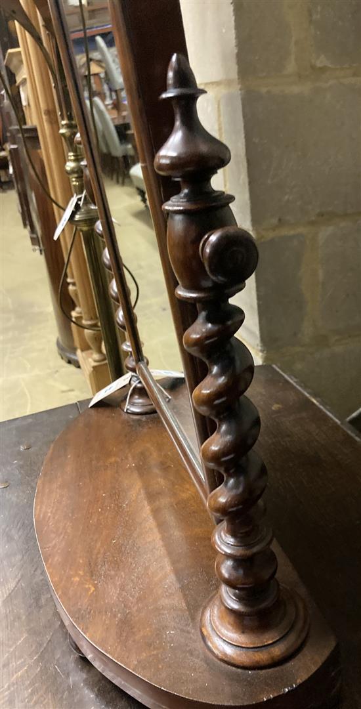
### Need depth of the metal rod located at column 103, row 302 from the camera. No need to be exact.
128 centimetres

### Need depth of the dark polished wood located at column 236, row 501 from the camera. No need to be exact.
70 centimetres

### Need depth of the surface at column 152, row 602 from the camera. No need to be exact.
81 centimetres

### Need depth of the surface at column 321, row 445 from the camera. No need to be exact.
102 centimetres

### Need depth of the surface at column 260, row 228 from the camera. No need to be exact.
115 centimetres

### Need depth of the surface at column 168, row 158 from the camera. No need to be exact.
66 centimetres

